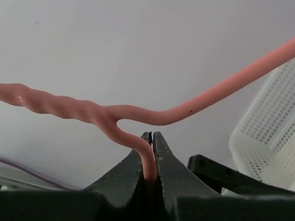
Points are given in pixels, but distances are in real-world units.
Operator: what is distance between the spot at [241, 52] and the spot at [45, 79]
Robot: 45.9 centimetres.
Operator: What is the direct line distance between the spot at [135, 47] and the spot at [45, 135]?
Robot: 33.3 centimetres.
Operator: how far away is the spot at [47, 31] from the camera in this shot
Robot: 59.6 centimetres.
